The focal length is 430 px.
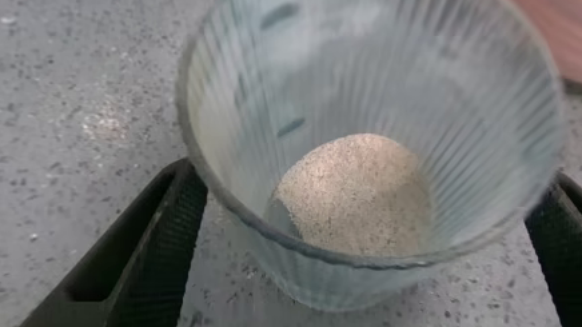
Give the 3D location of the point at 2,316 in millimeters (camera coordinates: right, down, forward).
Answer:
(-115, 61, 176)

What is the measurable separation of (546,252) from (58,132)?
212 mm

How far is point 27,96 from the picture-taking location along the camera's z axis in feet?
0.740

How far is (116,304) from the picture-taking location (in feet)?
0.246

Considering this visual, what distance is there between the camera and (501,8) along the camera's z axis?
10.9 cm

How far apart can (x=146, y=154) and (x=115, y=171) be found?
16 mm

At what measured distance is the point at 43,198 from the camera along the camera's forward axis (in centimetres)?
20.0

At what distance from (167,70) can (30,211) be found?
93mm

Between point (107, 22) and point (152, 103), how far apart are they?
62 millimetres

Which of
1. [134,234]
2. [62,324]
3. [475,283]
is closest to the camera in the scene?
[62,324]

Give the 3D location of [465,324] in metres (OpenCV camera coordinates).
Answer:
(0.072, 0.067, 0.169)

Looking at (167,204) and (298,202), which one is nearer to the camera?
(167,204)

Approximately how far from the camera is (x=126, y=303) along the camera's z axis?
0.254 ft

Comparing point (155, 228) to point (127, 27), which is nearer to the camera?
point (155, 228)

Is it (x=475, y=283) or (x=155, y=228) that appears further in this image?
(x=475, y=283)

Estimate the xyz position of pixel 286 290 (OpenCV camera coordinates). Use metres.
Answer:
(-0.002, 0.052, 0.173)

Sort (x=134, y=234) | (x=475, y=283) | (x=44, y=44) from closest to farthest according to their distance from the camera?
(x=134, y=234), (x=475, y=283), (x=44, y=44)

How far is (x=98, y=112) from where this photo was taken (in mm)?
221

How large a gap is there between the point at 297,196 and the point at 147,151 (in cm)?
7.5

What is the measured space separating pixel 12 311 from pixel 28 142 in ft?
0.260

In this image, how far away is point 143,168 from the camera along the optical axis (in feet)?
0.676

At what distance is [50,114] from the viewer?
8.70 inches

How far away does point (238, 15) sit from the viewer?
0.116 meters
